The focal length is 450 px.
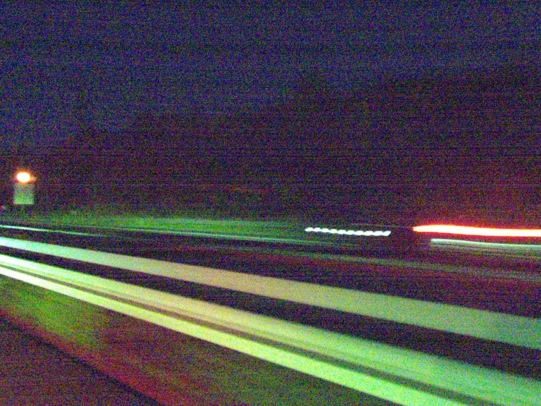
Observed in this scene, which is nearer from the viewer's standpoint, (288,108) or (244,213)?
(244,213)

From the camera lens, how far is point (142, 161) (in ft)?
174

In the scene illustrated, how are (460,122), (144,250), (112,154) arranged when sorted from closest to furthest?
(144,250) < (460,122) < (112,154)

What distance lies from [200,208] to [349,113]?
17.6 meters

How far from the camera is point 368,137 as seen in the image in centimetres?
3063

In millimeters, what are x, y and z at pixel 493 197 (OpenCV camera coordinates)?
(12574, -289, 24516)

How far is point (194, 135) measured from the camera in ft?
167

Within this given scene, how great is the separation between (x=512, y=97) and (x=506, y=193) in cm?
725

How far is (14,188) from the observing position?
8290 centimetres

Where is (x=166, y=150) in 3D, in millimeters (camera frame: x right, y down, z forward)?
(-11204, -5568, 49314)

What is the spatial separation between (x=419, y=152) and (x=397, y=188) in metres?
2.66

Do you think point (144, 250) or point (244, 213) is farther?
point (244, 213)

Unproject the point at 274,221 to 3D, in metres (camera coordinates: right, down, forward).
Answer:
(0.36, 1.35, 35.15)

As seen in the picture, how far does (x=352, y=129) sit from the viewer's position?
31544 mm

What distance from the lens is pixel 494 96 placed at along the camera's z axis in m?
29.1

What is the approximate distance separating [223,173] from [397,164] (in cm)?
1841

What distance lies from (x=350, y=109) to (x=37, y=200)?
5703cm

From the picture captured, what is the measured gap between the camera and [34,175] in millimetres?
78715

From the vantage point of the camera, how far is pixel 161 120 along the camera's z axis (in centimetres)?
5605

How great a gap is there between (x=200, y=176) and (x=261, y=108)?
9232 mm

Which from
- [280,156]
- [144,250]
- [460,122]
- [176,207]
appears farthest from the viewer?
[176,207]

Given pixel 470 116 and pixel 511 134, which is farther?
pixel 470 116

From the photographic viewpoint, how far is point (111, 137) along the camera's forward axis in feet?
243
